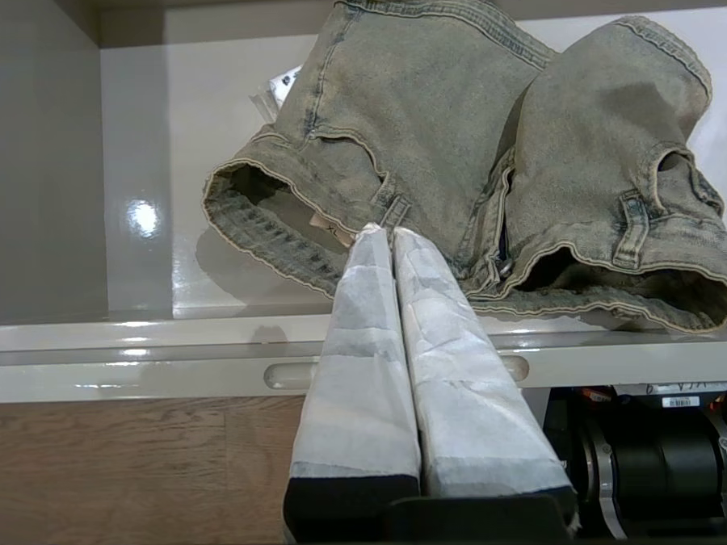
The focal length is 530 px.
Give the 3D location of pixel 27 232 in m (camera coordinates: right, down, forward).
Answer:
(-0.215, -0.026, 0.326)

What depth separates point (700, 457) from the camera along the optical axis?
1.935 ft

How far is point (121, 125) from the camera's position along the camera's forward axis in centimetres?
43.0

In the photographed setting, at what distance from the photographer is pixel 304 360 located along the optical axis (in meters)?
0.233

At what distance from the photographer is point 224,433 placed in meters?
0.782

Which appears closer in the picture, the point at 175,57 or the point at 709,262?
the point at 709,262

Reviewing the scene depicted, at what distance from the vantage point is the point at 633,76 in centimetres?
33.7

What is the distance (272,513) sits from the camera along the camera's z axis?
2.542 ft

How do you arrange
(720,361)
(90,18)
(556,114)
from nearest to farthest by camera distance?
(720,361) → (556,114) → (90,18)

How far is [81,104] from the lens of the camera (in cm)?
39.8

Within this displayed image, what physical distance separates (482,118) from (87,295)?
0.329 m

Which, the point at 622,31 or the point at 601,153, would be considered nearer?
the point at 601,153

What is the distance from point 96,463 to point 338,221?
2.326ft

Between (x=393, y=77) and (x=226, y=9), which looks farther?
(x=226, y=9)

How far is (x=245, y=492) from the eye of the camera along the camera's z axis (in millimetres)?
780

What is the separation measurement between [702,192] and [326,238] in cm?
20.1

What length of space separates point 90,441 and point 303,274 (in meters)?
0.671

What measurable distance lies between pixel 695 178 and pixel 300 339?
21.8cm

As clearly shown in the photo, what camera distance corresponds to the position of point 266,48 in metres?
0.431

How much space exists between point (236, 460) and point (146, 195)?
19.52 inches

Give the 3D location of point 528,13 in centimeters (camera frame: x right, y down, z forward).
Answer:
(13.6, -21.3, 43.0)

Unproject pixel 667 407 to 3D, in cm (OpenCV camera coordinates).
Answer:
(34.6, 15.3, 60.0)

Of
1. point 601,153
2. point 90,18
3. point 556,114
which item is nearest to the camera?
point 601,153
